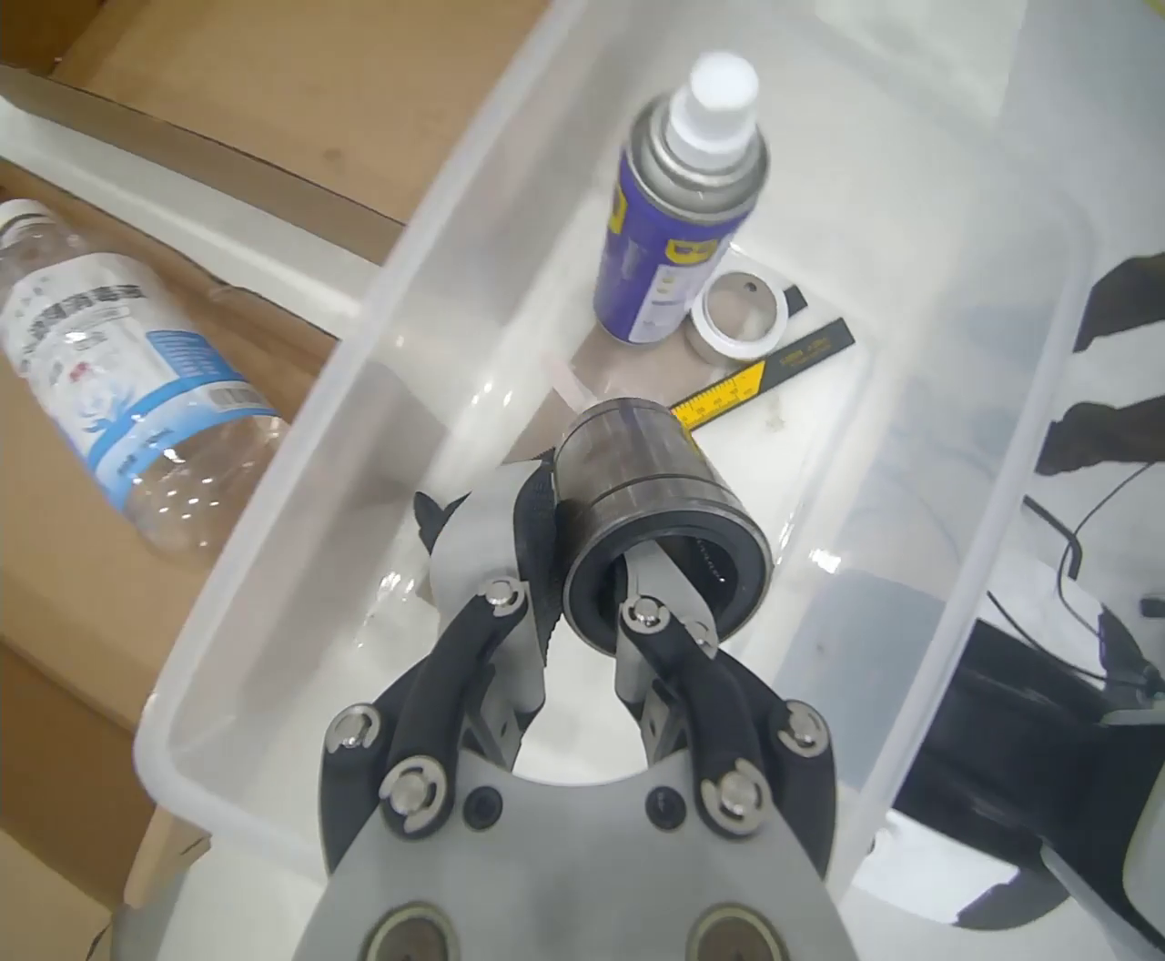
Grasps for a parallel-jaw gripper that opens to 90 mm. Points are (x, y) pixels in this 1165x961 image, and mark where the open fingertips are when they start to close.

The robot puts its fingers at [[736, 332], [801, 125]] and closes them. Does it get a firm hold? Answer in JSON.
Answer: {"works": false, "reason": "slips"}

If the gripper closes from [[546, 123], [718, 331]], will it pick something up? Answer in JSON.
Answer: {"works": false, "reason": "slips"}

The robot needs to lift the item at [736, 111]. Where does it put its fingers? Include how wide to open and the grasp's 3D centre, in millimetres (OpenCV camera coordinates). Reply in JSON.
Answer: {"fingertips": [[552, 166], [815, 219]], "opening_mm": 82, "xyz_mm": [34, -94, 129]}

